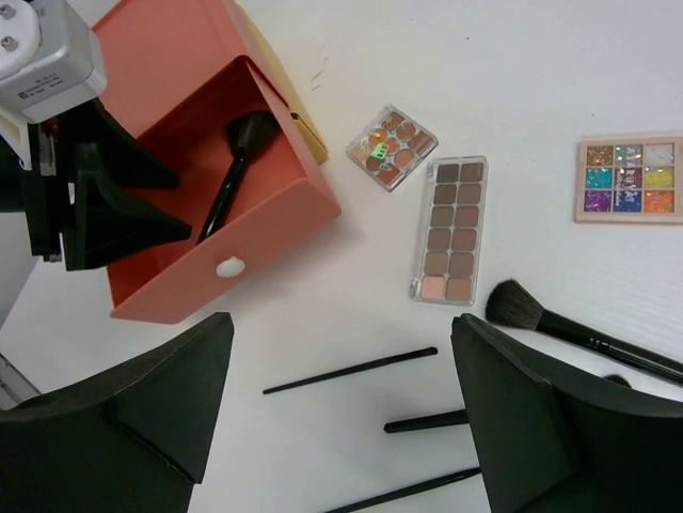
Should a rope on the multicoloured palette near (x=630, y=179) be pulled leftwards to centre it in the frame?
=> Yes
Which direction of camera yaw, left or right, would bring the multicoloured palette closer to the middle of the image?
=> Right
